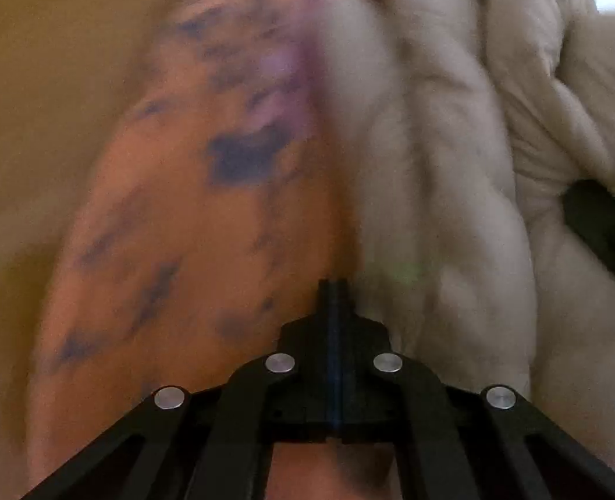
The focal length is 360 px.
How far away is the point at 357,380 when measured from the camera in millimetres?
77

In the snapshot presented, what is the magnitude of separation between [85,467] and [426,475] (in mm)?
60

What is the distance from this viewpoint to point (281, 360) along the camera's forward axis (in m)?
0.08

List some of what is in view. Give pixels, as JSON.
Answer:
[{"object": "jacket", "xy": [454, 116]}, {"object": "sheet", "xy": [174, 232]}]

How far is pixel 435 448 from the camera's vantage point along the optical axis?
54mm

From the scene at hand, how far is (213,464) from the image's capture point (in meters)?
0.05

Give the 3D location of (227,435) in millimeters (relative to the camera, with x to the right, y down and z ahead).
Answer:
(-15, 34, 59)

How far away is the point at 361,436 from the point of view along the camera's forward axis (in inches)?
2.72

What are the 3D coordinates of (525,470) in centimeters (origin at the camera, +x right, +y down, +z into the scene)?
(3.8, 4.2, 4.7)

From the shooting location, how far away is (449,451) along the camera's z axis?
53 mm

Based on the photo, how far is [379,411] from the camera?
69mm

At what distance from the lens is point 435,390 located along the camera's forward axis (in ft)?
0.23
